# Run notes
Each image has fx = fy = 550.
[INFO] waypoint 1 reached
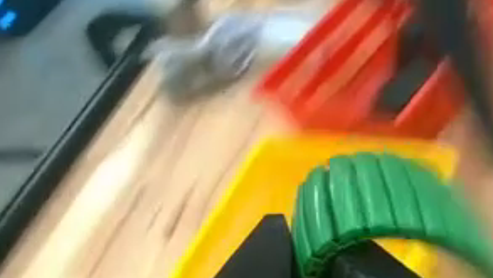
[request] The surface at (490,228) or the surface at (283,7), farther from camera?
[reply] The surface at (283,7)
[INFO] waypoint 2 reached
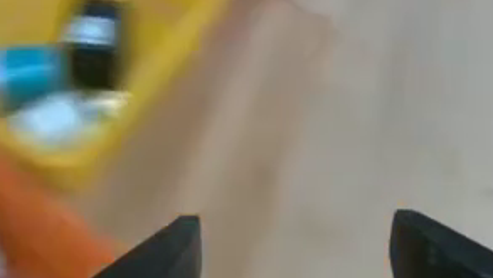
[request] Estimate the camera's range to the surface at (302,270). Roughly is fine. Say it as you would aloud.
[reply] Twenty-seven centimetres
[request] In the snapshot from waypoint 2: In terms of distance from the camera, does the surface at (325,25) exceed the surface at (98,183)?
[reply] Yes
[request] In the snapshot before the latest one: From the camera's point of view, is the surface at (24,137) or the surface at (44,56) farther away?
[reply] The surface at (44,56)
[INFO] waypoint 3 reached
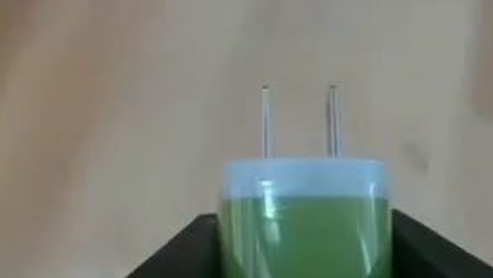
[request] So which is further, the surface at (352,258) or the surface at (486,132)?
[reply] The surface at (486,132)
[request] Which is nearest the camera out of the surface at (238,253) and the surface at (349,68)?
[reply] The surface at (238,253)
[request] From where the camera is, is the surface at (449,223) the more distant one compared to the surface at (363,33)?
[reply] No
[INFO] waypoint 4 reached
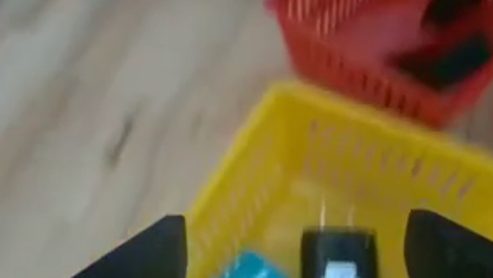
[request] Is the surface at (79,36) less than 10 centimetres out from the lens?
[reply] No
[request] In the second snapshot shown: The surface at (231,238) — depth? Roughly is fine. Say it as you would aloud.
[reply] Twenty-seven centimetres
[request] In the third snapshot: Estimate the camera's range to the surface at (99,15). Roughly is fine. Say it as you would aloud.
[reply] Twenty-three centimetres
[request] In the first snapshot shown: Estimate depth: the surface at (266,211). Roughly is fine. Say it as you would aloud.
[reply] Thirty-two centimetres
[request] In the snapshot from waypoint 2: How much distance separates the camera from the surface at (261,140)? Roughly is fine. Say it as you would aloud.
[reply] Thirty-one centimetres
